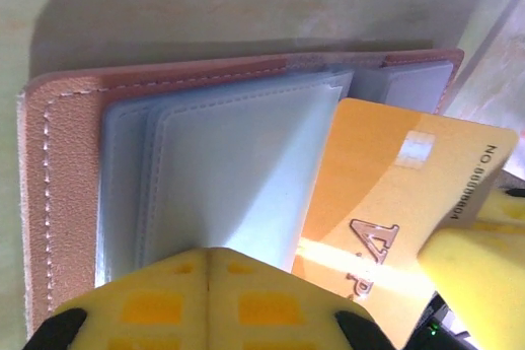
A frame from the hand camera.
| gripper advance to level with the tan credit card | 2.3 centimetres |
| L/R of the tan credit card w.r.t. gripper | right |
